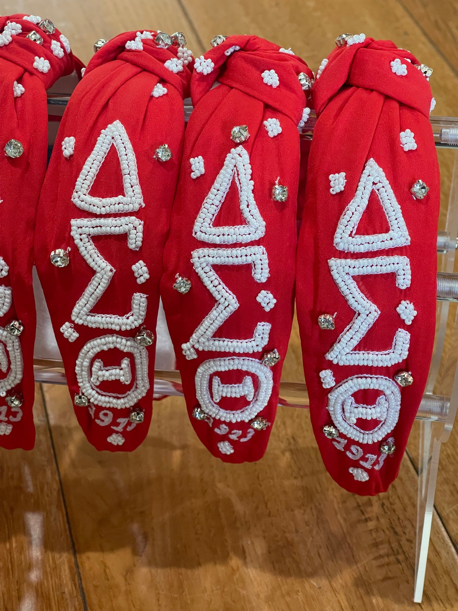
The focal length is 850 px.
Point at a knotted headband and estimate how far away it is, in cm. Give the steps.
Location: (369, 258)
Edge pixels: (362, 493), (373, 42)
Apparent size = √((373 − 362)² + (493 − 42)²) = 451 px
Physical size ≈ 15.5 cm
Depth = focal length × physical size ÷ apparent size = 850 × 15.5 ÷ 451 = 29.2 cm
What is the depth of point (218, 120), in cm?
29.5
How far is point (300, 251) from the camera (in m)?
0.293
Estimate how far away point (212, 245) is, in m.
0.289
